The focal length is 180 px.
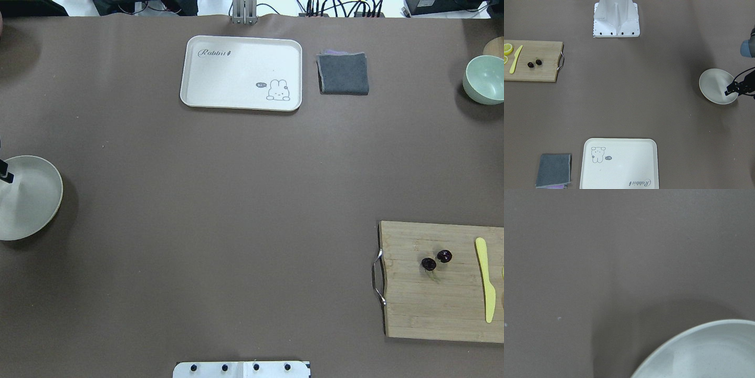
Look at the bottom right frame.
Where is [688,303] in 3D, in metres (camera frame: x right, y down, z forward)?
(0.055, 0.017, 0.171)

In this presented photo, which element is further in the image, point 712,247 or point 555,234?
point 712,247

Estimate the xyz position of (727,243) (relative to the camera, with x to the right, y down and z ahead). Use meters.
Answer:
(0.095, -0.040, 0.178)

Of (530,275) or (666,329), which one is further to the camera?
(666,329)

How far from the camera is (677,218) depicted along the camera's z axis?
0.549 ft

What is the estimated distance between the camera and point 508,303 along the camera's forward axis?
14.2 centimetres

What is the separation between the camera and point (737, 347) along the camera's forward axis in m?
0.17

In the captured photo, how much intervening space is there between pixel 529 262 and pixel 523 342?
6.3 cm

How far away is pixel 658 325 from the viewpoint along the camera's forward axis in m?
0.17

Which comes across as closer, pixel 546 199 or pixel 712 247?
pixel 546 199

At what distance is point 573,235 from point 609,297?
5.9 cm

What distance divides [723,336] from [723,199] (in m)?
0.13

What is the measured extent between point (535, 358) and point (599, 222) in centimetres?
12.3

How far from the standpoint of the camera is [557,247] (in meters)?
0.15

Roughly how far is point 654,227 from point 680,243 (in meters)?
0.03

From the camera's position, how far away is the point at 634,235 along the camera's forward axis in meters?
0.16

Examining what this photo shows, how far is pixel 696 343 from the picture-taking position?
0.17 meters

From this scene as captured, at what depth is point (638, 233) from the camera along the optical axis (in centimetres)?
16.1

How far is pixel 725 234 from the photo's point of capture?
0.18 m

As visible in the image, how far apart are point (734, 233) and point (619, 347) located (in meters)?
0.15

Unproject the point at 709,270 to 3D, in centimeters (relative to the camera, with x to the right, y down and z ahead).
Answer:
(7.7, -1.3, 17.4)
